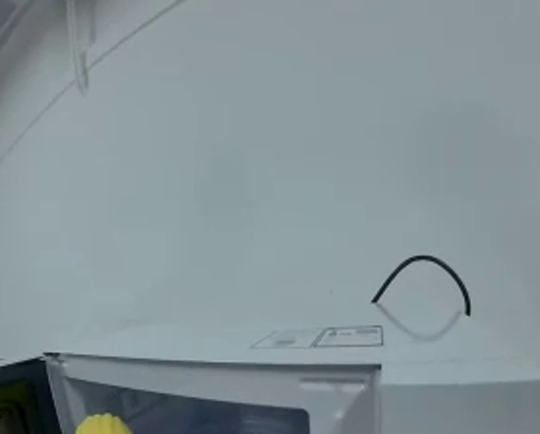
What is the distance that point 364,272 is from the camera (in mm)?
642

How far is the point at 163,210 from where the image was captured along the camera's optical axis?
2.780 feet

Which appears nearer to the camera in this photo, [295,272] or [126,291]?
[295,272]

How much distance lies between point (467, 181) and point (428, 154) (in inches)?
3.88

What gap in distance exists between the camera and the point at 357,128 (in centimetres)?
69.5

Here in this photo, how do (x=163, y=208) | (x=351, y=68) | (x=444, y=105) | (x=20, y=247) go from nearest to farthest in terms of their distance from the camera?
(x=444, y=105), (x=351, y=68), (x=163, y=208), (x=20, y=247)

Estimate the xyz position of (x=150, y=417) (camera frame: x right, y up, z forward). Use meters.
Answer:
(-0.175, -0.297, 0.343)

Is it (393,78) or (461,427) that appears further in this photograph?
(393,78)

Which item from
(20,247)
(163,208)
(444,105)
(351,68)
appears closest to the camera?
(444,105)

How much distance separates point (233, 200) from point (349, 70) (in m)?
0.432

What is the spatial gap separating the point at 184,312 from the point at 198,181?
0.379 m

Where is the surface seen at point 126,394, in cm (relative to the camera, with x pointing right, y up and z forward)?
(-19.8, -24.4, 32.5)

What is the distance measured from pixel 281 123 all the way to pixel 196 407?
67.4 centimetres

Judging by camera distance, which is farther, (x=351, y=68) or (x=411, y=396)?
(x=351, y=68)

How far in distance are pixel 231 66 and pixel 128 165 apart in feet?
1.472

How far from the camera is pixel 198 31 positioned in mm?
900

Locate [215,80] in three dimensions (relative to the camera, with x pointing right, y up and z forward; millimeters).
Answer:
(-144, 403, 847)

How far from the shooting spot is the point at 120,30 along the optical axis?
3.443 feet

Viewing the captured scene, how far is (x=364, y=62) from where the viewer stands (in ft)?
2.333

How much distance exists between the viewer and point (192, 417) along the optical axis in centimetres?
40.1

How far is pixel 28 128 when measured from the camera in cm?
123.7

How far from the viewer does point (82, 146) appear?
3.390 ft

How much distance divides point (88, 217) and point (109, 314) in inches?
14.88
